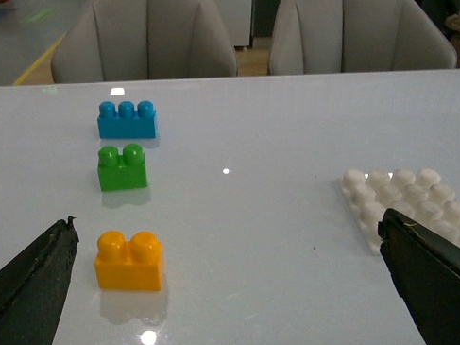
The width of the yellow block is 66mm.
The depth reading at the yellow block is 367mm.
